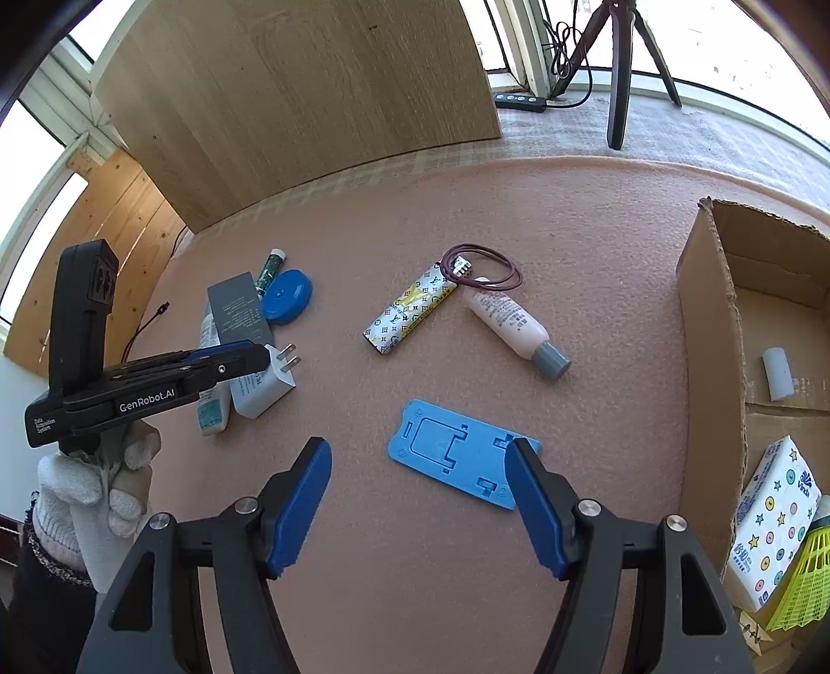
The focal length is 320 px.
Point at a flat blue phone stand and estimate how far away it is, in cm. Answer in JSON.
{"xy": [457, 451], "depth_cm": 16.0}
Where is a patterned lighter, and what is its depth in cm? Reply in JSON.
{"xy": [409, 308], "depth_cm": 19.8}
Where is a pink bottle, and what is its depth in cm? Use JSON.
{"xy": [511, 323], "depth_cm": 16.0}
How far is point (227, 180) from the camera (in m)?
0.355
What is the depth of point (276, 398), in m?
0.221
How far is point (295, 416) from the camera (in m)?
0.214
